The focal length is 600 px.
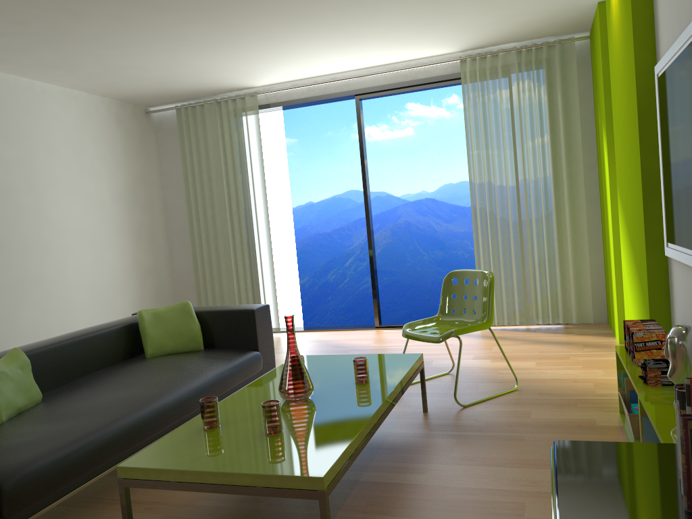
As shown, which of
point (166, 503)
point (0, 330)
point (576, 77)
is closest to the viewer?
point (166, 503)

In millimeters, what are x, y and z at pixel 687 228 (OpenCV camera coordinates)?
(1421, -128, 2493)

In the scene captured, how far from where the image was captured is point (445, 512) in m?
2.32

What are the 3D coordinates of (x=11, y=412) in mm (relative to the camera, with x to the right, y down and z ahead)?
(-1582, 725, 2837)

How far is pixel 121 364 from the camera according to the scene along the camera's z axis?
150 inches

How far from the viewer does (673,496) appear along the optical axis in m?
1.14

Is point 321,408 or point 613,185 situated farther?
point 613,185

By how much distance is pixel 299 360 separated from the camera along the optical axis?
277cm

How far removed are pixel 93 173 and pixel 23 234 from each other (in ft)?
3.54

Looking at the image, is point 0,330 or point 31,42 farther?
point 0,330

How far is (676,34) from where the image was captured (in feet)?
8.53

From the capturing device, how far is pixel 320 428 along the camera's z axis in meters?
2.38

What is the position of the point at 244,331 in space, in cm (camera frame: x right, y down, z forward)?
(-70, 49, 412)

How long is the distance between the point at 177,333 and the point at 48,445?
1.61m

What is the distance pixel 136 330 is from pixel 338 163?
871 centimetres

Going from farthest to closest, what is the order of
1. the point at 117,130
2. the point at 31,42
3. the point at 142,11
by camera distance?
the point at 117,130 > the point at 31,42 > the point at 142,11

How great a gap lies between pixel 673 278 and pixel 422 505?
172cm

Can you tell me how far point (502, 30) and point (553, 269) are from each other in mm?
2179

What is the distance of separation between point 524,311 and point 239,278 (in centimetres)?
300

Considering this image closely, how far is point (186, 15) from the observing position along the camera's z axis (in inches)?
159

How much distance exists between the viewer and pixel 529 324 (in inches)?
223

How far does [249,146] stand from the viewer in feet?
21.1

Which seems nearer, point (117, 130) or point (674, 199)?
point (674, 199)
